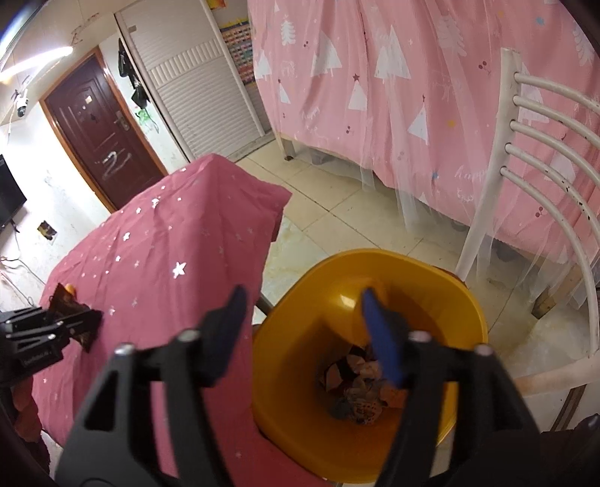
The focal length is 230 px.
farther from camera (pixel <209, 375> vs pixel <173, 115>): pixel <173, 115>
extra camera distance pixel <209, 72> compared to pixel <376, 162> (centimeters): 58
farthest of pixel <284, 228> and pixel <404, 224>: pixel <284, 228>
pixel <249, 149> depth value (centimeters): 214
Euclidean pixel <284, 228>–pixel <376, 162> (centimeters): 62
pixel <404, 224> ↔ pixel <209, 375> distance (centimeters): 113
